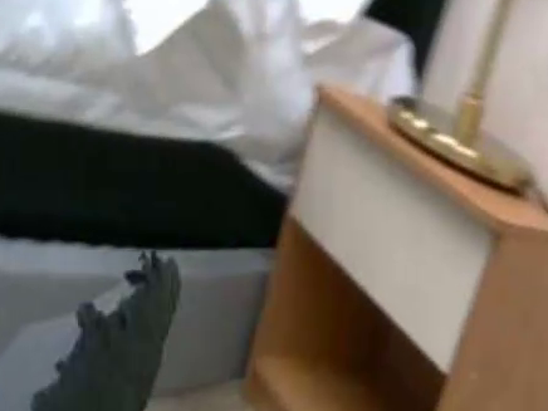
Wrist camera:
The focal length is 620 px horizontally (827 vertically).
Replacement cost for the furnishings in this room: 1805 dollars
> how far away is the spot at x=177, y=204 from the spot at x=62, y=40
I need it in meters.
0.24 meters
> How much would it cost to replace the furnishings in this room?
Replacing the furnishings would cost 1805 dollars.
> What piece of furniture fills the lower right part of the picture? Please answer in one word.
Nightstand
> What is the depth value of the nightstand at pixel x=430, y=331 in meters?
0.74 meters
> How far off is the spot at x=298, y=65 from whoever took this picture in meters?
1.02 meters
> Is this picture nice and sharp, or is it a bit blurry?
It is rather blurry, with soft edges and little fine detail.
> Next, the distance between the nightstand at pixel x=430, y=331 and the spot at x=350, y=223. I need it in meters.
0.19 meters
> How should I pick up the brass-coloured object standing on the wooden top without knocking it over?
Grip its upright stem firmly and lift it straight up, keeping the round base level and watching for any cord.
